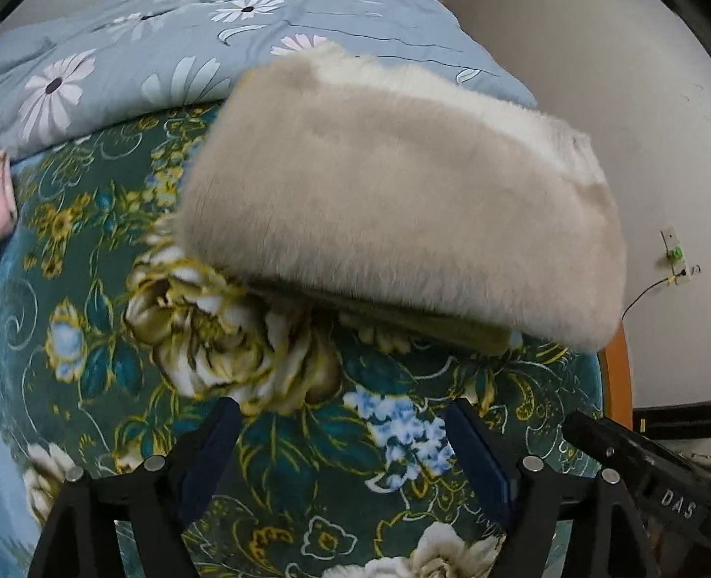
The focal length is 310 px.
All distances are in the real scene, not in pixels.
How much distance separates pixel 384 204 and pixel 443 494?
30.5 centimetres

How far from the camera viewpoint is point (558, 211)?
179mm

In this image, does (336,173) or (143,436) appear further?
(143,436)

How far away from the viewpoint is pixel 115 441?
0.192 meters

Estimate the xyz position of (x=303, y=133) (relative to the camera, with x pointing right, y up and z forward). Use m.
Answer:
(-0.027, 0.087, 0.152)

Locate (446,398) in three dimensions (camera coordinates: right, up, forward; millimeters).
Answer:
(98, -115, 300)

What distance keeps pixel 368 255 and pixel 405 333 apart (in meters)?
0.185

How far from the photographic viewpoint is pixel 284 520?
0.219m

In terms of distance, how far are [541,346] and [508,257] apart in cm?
25.8

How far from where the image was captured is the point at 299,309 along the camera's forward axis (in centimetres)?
28.8

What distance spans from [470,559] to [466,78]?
70.3 centimetres

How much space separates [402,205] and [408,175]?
0.070ft

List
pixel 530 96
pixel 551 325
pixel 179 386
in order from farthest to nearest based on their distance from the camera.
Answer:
pixel 530 96 → pixel 179 386 → pixel 551 325

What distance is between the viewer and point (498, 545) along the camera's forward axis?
0.268 metres

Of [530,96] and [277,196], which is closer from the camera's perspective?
[277,196]

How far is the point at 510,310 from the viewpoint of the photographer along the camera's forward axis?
0.547 ft

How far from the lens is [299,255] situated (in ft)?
0.458

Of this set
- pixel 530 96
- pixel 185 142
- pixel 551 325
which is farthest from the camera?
pixel 530 96

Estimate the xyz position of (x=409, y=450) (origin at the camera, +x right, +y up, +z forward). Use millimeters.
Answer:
(57, -163, 275)

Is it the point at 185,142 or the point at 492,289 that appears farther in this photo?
the point at 185,142

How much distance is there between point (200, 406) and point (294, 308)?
12.9 cm

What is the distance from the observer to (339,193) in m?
0.144

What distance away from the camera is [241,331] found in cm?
26.5
